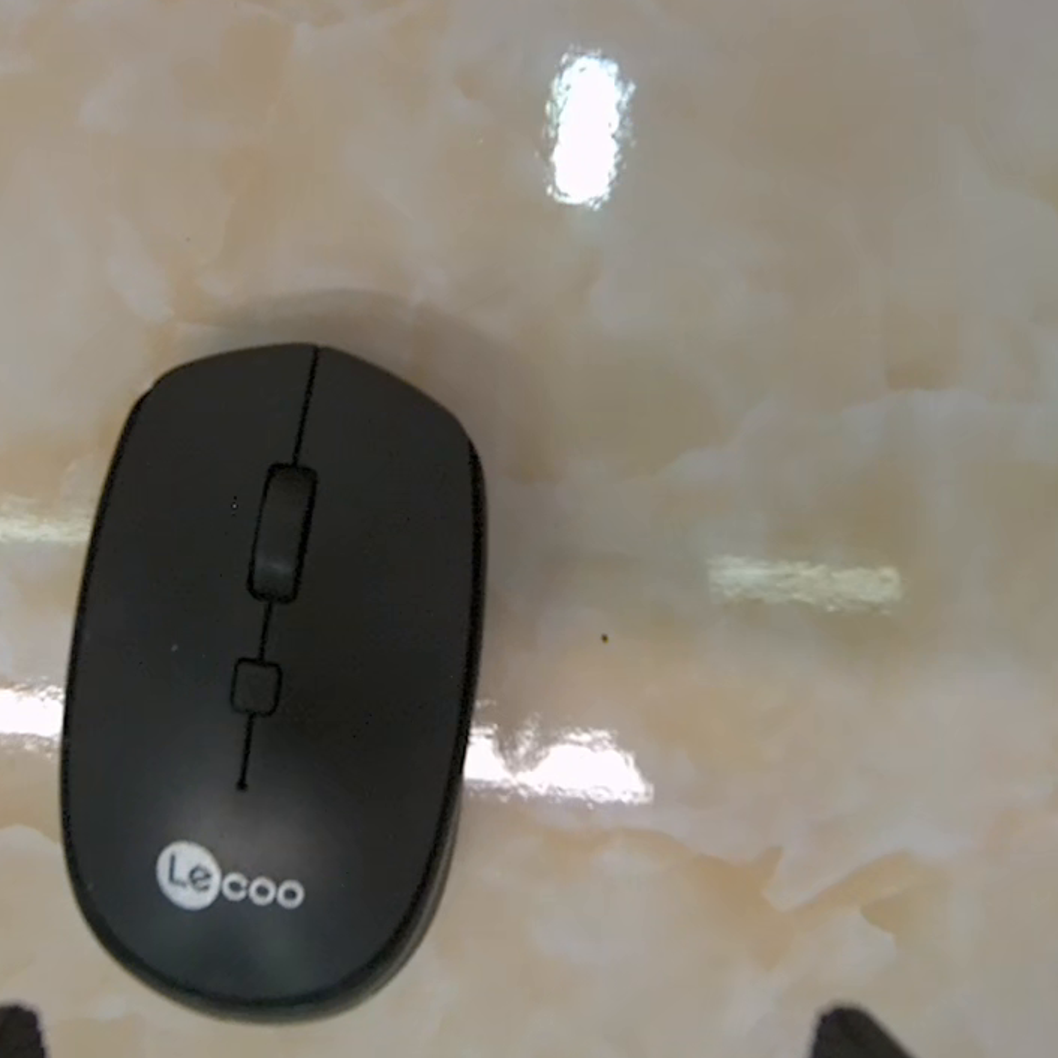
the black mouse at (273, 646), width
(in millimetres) 57 mm
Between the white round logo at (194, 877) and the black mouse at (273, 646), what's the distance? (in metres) 0.032 m
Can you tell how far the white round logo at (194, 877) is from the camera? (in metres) 0.137 m
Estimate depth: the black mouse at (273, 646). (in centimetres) 13.4 cm
